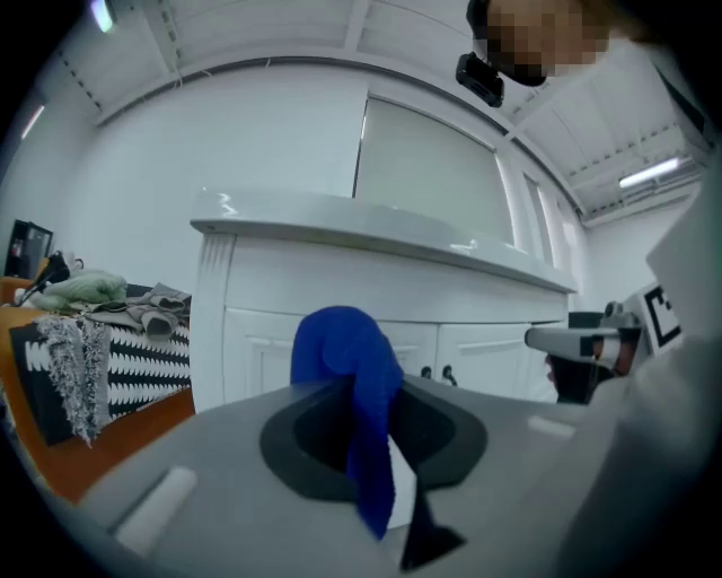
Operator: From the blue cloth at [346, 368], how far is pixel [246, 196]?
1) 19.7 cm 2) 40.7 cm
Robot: 1
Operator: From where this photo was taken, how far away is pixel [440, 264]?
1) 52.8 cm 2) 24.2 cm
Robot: 2
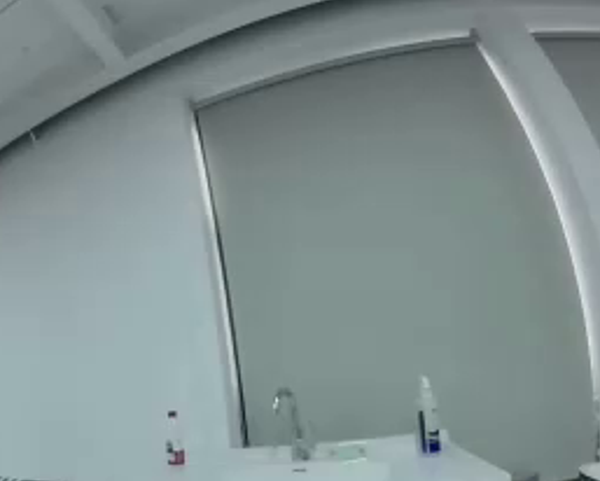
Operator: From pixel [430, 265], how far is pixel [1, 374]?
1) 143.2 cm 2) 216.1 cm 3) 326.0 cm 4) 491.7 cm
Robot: 2
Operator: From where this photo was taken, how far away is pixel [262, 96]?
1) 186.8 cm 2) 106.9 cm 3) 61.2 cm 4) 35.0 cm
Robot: 1
